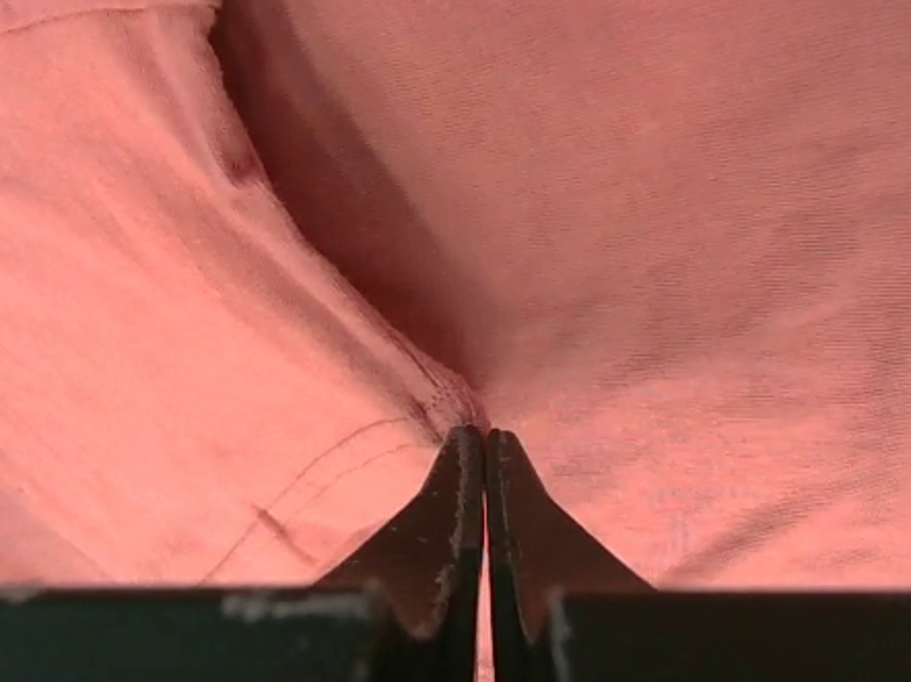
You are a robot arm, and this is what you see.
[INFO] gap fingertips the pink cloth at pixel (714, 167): 64 mm
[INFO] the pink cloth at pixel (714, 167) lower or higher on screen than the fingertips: higher
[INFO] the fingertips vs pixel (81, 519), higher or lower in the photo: higher
